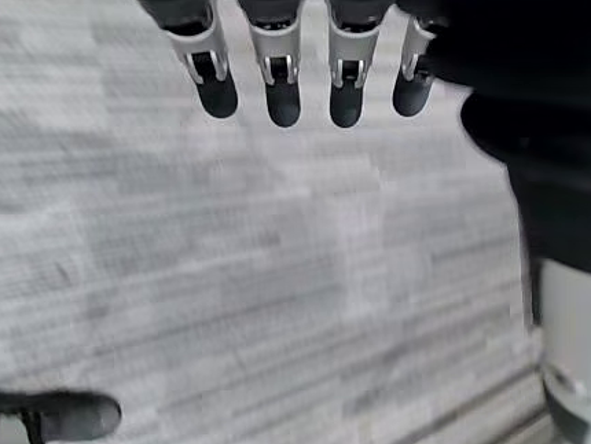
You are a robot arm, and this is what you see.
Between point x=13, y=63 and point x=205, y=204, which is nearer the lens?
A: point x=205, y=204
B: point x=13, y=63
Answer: B
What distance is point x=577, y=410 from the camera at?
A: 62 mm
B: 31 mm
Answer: A
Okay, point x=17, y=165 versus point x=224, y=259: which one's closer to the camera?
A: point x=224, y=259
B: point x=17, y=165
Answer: B
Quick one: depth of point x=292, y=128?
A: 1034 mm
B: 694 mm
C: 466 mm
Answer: B
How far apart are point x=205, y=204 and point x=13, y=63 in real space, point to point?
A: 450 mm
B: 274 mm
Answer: B
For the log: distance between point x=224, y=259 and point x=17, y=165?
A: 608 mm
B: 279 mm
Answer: B
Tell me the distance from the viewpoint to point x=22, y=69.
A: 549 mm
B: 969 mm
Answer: A
